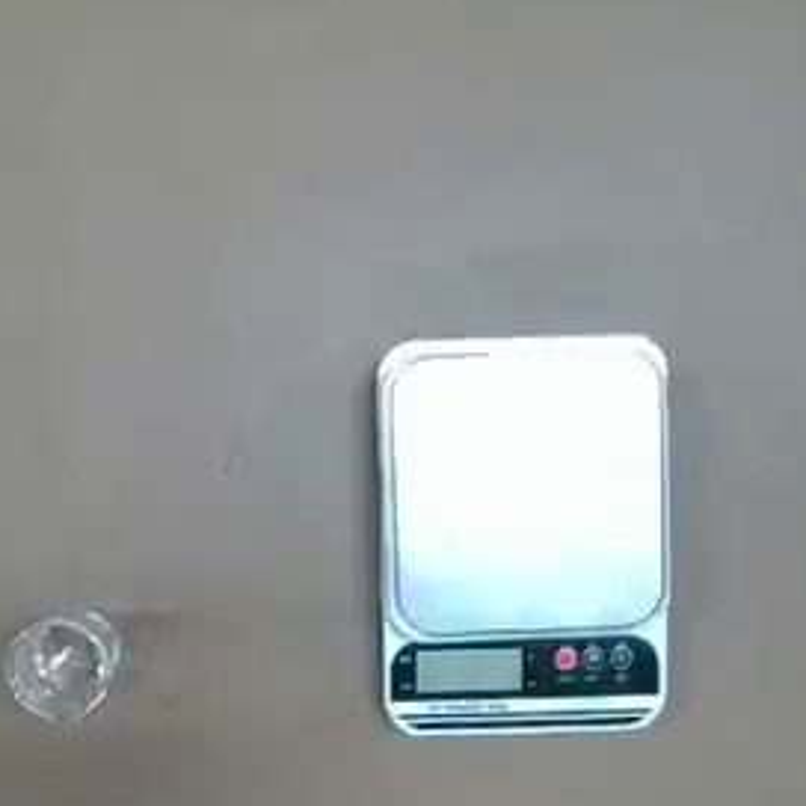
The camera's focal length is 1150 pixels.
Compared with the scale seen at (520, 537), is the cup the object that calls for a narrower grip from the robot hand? yes
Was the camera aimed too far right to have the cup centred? yes
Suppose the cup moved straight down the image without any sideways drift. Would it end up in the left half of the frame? yes
